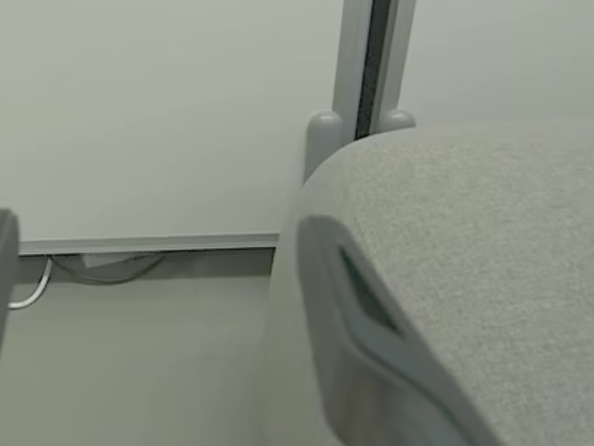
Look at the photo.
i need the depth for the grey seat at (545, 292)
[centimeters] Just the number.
36
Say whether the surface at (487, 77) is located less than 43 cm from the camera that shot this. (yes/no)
No
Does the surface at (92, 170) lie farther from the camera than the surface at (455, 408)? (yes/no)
Yes
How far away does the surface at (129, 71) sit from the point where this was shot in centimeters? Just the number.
73
